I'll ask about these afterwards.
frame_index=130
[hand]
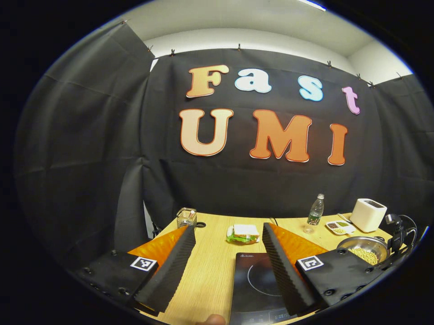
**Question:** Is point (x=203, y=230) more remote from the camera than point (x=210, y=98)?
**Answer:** no

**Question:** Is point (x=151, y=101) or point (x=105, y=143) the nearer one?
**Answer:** point (x=105, y=143)

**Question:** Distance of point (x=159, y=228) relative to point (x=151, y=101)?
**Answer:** 1049 millimeters

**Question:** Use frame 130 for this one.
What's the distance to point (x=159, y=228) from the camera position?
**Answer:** 932 millimeters

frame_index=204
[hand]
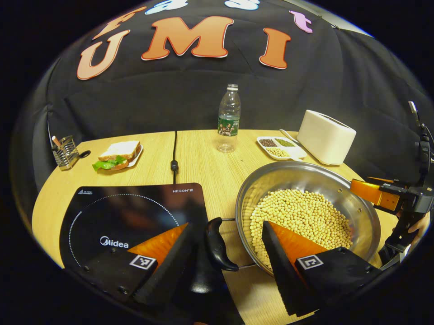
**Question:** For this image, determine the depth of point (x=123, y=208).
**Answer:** 192 millimeters

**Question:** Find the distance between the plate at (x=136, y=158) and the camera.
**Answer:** 388 millimeters

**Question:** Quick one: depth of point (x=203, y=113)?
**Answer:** 621 millimeters

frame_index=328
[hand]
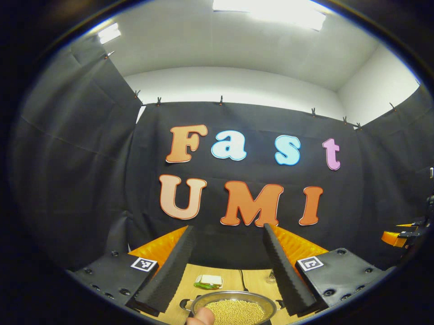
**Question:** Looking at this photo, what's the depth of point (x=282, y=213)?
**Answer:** 753 millimeters

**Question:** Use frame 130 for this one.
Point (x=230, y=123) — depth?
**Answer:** 787 millimeters

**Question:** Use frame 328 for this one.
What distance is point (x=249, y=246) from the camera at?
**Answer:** 735 millimeters

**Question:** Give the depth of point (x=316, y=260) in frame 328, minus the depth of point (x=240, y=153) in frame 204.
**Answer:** -409 millimeters

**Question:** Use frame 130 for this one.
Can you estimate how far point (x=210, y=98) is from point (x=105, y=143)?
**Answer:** 686 millimeters

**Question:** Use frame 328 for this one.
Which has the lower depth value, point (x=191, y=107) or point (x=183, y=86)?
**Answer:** point (x=191, y=107)

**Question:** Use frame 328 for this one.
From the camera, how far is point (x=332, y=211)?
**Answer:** 671 millimeters

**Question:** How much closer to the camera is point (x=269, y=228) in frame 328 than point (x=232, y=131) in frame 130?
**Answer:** 666 millimeters

